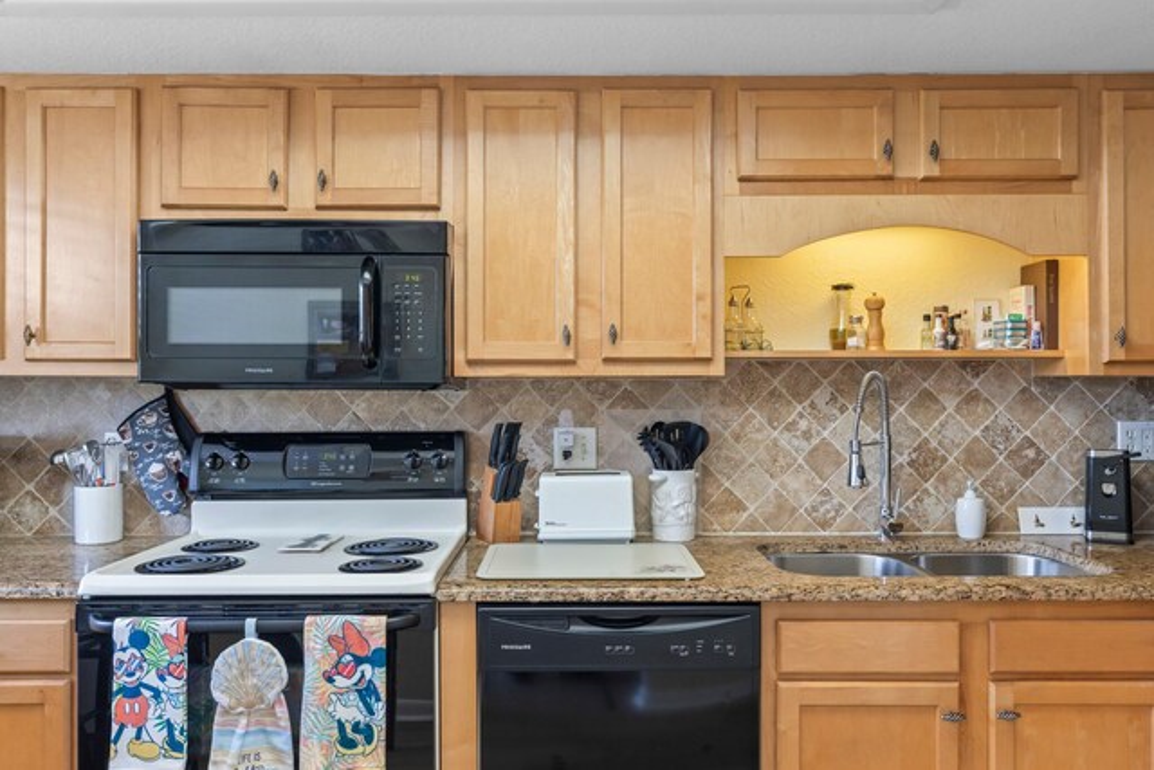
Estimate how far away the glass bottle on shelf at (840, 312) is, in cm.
246.7
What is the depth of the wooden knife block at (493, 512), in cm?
236.7
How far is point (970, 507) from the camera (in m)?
2.406
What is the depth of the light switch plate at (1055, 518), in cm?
246.3
